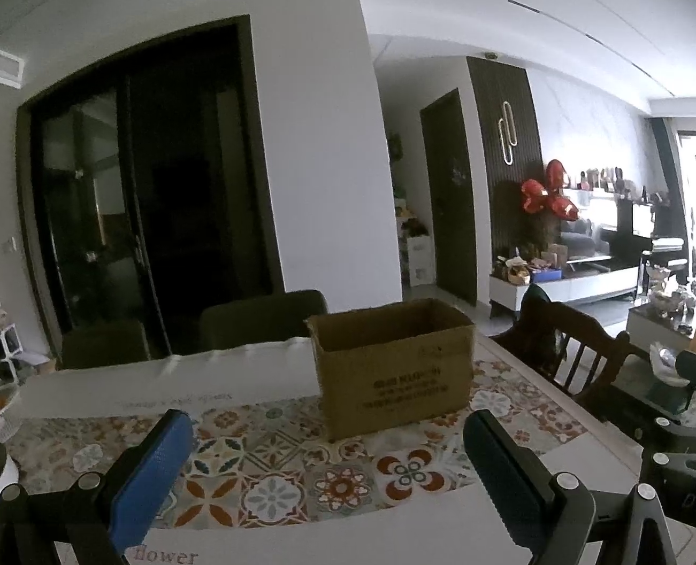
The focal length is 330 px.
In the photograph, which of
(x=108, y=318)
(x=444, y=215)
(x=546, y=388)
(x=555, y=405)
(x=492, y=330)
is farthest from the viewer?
(x=444, y=215)

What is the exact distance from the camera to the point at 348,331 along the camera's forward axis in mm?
567

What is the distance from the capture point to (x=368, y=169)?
5.127 ft

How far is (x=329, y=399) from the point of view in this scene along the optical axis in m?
0.43

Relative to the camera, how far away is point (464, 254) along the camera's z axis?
10.345ft

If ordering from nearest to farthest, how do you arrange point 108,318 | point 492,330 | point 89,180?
point 89,180 < point 108,318 < point 492,330

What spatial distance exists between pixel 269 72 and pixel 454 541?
5.837 ft

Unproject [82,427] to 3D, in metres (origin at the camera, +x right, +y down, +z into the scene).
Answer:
(-0.565, 0.292, 0.477)

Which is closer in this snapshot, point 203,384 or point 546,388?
point 546,388

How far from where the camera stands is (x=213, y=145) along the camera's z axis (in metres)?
1.54

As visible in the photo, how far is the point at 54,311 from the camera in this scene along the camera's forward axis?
1.42 meters

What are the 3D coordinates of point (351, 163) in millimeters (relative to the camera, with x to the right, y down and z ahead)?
(23, -585, 1540)

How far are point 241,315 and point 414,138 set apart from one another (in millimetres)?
3618

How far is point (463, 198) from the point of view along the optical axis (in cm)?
299.2

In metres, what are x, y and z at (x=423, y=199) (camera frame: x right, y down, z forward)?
(0.920, -1.026, 3.863)

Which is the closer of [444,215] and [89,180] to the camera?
[89,180]

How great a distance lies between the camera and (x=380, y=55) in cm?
237.4

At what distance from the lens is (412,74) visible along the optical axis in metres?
2.78

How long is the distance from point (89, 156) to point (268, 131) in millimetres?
1075

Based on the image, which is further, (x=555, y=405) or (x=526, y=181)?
(x=526, y=181)

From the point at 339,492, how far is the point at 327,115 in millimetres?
1555

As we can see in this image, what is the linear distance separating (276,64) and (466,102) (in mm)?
1846

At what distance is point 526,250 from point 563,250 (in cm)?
35.3
